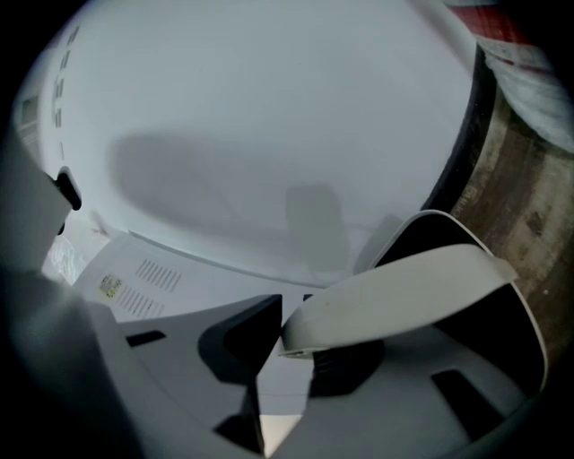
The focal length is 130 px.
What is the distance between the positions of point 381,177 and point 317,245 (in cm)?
16.6

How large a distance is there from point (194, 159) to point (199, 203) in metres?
0.082

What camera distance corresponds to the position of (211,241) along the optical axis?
27.3 centimetres

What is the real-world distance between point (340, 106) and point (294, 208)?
163 mm

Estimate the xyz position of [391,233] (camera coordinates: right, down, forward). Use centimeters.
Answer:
(20.9, 1.1, 24.2)

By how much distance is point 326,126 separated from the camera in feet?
0.493

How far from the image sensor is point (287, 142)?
0.165 metres

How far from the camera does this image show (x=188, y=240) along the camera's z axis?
0.905 ft

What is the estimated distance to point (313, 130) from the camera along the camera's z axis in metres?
0.154

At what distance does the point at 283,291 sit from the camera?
31.9 cm

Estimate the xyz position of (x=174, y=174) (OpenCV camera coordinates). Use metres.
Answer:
(-0.208, -0.097, 0.191)

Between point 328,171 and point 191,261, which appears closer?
point 328,171

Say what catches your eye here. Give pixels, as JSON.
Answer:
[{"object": "handle", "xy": [403, 287]}]

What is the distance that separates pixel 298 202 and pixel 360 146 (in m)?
0.124

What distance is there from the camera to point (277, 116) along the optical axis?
0.478 feet

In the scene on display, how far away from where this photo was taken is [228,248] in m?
0.282

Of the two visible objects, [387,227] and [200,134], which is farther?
[387,227]

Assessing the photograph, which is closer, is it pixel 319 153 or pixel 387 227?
pixel 319 153
